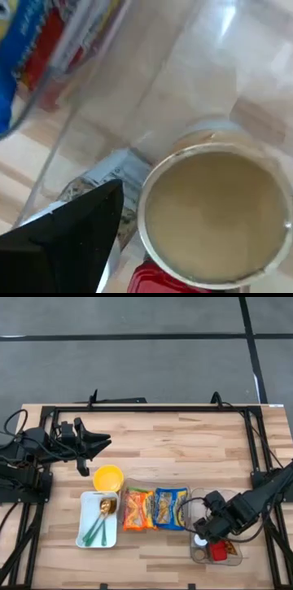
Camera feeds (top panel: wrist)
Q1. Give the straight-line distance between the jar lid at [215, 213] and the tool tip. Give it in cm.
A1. 1.0

